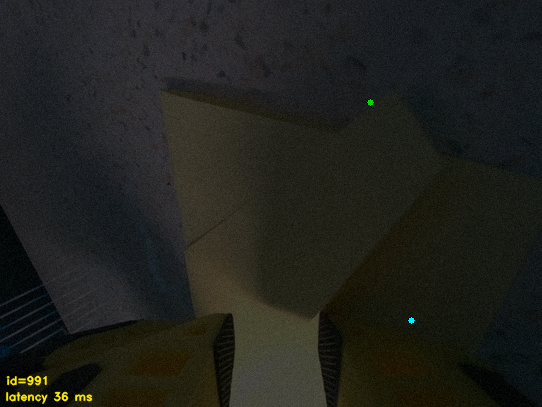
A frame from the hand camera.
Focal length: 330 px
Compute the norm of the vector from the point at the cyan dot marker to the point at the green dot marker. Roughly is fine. 5 cm
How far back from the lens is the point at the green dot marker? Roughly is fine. 6 cm
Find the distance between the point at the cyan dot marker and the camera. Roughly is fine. 7 cm
